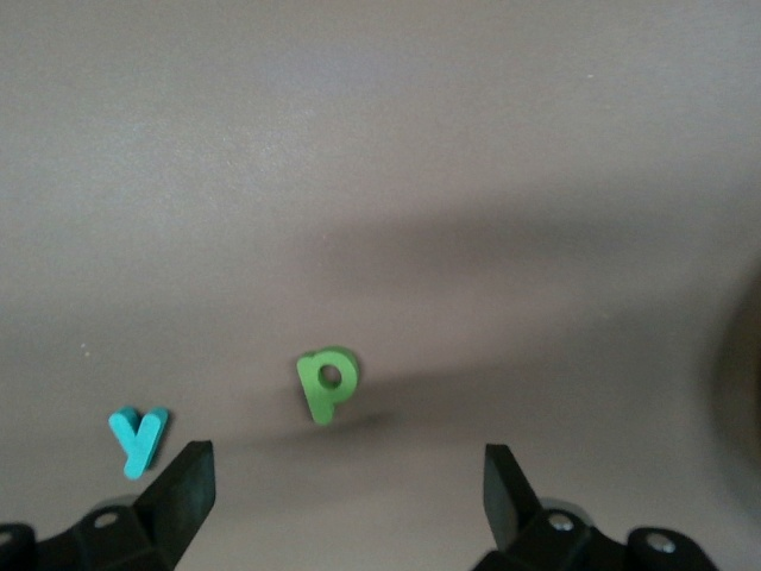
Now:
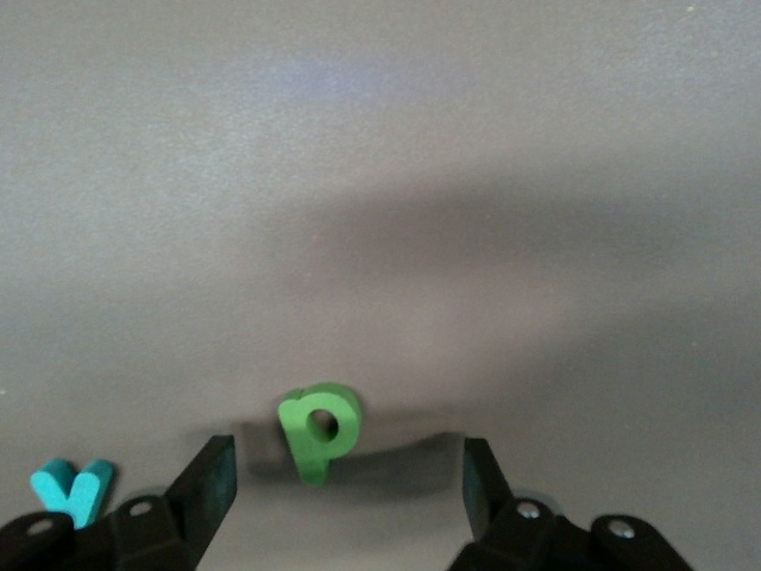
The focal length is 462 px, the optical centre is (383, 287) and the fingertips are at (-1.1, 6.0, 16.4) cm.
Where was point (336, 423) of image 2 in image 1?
[340, 375]
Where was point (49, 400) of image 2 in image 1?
[122, 360]
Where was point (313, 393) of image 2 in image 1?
[324, 352]
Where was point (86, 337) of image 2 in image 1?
[151, 312]
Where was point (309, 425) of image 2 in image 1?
[320, 375]
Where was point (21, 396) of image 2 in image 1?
[101, 358]
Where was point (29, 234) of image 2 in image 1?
[112, 234]
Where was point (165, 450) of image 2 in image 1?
[208, 399]
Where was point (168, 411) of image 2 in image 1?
[211, 367]
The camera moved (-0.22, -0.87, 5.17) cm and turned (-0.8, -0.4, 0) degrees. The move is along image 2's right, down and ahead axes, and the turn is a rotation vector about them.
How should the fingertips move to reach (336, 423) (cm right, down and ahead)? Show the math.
In image 1: (340, 375)
Lens distortion: small
Without the rotation = (340, 375) rotated by (0.8, 0.4, 0) degrees = (343, 368)
Shift in y = 368 - 423 = -55 px
Pixels from centre = 368 - 287 = 81 px
Depth = (focal length × move down - pixels from centre × move ahead) / shift = (462 × (-0.87) - 81 × 5.17) / (-55) = (-401.94 - 418.77) / (-55) = -820.71 / (-55) = 14.9 cm
Right of the camera = (x - centre x) × depth / focal length = (336 - 383) × 14.9 / 462 = -1.5 cm
Down from the camera = (y - centre y) × depth / focal length = (423 - 287) × 14.9 / 462 = 4.4 cm
From the fingertips = (right, down, depth) - fingertips = (-1.5, 4.4, 14.9) - (-1.1, 6.0, 16.4) = (-0.4, -1.6, -1.5) cm
Would the fingertips close on that exact spot? maybe
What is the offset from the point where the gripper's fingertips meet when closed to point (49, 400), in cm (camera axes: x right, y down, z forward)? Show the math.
In image 1: (122, 360)
Lens distortion: small
Without the rotation = (122, 360) rotated by (0.8, 0.4, 0) degrees = (127, 353)
Shift in x = 127 - 49 = 78 px
Pixels from centre = 127 - 383 = -256 px
Depth = (focal length × move right - pixels from centre × move ahead) / shift = (462 × (-0.22) - (-256) × 5.17) / 78 = (-101.64 - (-1323.52)) / 78 = 1221.88 / 78 = 15.7 cm
Right of the camera = (x - centre x) × depth / focal length = (49 - 383) × 15.7 / 462 = -11.4 cm
Down from the camera = (y - centre y) × depth / focal length = (400 - 287) × 15.7 / 462 = 3.8 cm
From the fingertips = (right, down, depth) - fingertips = (-11.4, 3.8, 15.7) - (-1.1, 6.0, 16.4) = (-10.3, -2.2, -0.7) cm
Would the fingertips close on that exact spot? no
